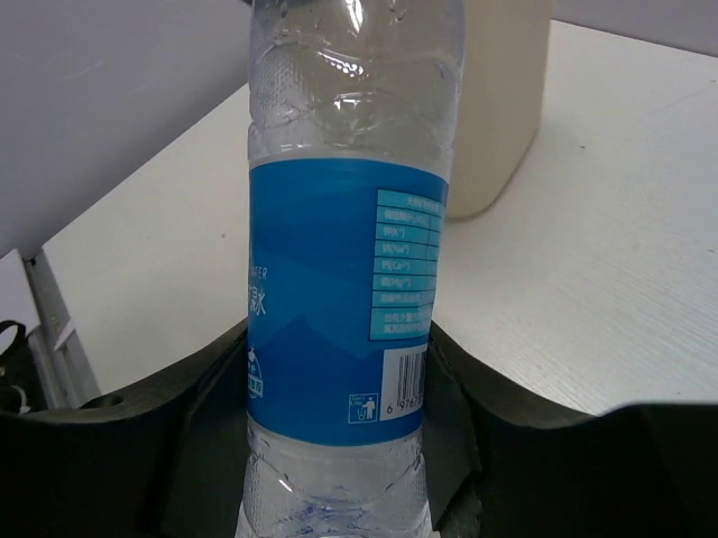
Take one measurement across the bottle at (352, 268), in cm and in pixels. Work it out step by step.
Physical span ≈ 4.9 cm
Edge pixels: (250, 265), (437, 271)
Span in the image = √((437 − 250)² + (271 − 265)²) = 187 px
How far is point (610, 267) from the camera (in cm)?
36.6
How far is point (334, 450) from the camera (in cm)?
10.4
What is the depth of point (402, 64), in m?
0.11
